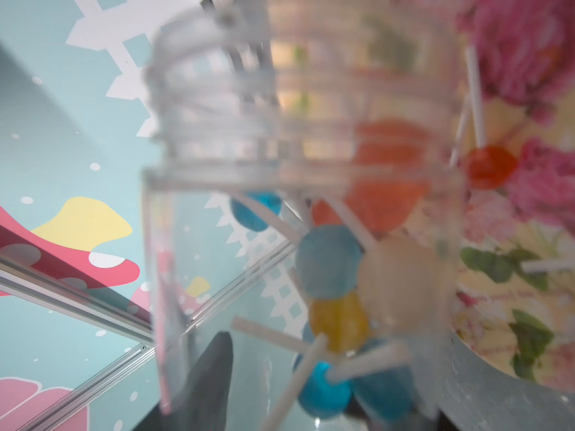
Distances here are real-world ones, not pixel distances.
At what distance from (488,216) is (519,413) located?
15.1 cm

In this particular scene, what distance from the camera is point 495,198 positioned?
0.090 metres

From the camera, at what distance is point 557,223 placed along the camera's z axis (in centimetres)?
7.6

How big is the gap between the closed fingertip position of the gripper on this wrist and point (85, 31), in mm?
401

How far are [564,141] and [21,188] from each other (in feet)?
1.747

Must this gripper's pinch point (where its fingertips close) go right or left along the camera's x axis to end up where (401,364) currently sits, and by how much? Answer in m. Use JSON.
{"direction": "right", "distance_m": 0.025}

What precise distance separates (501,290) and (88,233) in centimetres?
54.9

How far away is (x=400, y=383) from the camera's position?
64 millimetres

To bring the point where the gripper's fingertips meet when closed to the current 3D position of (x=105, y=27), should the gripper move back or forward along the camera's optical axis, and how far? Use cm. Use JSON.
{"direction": "forward", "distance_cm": 19.9}

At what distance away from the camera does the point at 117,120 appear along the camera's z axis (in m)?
0.355

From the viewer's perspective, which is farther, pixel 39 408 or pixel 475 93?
pixel 39 408

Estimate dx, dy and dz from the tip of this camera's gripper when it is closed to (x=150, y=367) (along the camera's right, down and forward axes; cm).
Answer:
(-35.3, 31.6, 54.1)

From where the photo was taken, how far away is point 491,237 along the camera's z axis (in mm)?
100

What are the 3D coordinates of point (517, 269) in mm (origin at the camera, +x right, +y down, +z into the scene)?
(96, 21, 98)

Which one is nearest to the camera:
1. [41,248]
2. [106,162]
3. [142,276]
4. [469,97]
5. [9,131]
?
[469,97]

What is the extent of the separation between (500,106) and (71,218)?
0.533 m

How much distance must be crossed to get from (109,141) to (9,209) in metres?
0.163

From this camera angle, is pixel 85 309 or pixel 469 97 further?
pixel 85 309

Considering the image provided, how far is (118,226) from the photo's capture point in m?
0.449

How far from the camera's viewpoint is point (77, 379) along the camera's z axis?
609 mm

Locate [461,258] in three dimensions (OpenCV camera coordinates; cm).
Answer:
(9.0, 2.1, 12.2)

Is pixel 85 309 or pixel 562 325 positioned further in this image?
pixel 85 309

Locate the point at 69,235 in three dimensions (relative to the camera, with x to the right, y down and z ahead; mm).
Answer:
(-365, 30, 416)

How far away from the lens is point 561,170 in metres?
0.068

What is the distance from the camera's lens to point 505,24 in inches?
2.40

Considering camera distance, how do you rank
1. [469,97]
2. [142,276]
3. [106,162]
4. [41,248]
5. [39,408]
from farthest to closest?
1. [39,408]
2. [142,276]
3. [41,248]
4. [106,162]
5. [469,97]

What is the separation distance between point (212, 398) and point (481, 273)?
0.128 m
